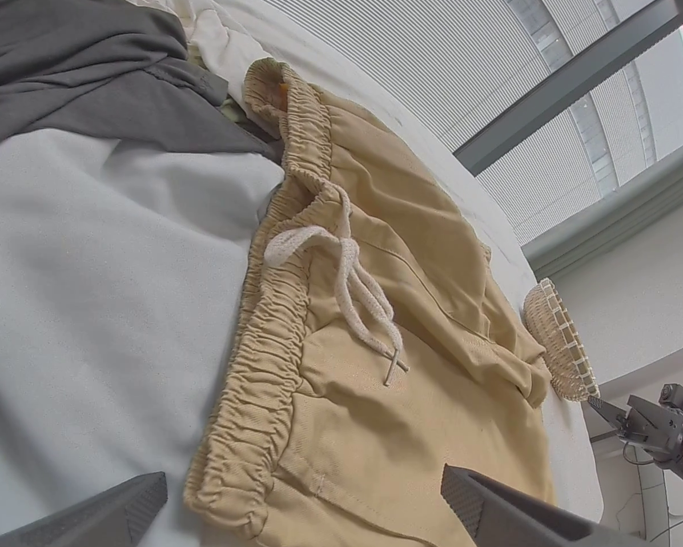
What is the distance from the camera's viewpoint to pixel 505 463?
0.247 meters

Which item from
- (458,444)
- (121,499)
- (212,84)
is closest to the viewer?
(121,499)

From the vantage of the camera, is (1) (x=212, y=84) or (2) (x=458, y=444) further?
(2) (x=458, y=444)

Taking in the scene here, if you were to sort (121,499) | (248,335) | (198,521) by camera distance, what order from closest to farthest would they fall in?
(121,499), (198,521), (248,335)

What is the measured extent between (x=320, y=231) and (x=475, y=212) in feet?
2.225

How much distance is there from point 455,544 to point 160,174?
273mm

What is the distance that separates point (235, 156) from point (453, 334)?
190 mm

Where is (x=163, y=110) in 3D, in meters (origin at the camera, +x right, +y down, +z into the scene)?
(-0.083, -0.084, 0.122)

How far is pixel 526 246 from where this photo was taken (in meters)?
1.711

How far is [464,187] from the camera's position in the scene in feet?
2.718

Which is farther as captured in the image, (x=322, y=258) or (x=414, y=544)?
(x=322, y=258)

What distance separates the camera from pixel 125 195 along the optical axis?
0.100 metres

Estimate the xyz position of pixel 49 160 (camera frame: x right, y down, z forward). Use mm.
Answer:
(-92, -43, 67)

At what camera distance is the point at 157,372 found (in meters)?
0.079

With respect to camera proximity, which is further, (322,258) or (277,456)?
(322,258)

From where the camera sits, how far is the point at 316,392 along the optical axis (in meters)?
0.123

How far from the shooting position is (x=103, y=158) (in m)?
0.091

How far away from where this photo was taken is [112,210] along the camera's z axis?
0.272ft

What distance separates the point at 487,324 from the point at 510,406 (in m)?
0.093

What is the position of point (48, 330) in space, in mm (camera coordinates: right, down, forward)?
(-78, 12, 55)

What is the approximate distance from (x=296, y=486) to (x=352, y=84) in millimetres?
688

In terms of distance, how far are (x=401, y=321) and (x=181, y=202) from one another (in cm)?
15.8

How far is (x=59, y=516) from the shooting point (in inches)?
1.26
